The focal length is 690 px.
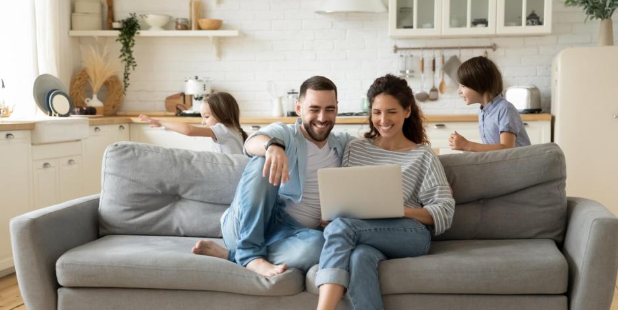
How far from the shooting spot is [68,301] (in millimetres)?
2553

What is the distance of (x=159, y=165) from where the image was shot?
116 inches

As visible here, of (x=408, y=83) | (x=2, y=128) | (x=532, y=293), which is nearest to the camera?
(x=532, y=293)

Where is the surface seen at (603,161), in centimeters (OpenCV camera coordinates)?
(218, 5, 508)

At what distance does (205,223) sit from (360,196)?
833 mm

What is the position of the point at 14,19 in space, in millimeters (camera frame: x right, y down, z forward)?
(-2194, -1008, 5102)

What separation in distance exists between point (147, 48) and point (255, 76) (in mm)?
995

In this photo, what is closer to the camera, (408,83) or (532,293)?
(532,293)

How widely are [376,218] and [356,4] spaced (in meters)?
3.30

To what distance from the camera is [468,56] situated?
18.9ft

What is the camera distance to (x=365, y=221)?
249 cm

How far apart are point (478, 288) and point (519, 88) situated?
11.1ft

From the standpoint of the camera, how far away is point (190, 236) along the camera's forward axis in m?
2.96

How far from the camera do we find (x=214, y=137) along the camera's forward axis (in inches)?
146

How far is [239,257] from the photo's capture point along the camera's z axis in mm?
2533

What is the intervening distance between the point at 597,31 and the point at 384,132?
3.58 metres

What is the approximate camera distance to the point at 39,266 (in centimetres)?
254

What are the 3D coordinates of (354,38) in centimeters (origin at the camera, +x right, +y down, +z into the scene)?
(39, -100, 588)

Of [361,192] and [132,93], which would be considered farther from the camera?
[132,93]

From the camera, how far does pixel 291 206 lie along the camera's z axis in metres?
2.75

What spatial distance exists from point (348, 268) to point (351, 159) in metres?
0.61

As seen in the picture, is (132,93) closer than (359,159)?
No

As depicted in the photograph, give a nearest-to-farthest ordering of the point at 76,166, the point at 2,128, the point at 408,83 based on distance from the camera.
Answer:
the point at 2,128 < the point at 76,166 < the point at 408,83
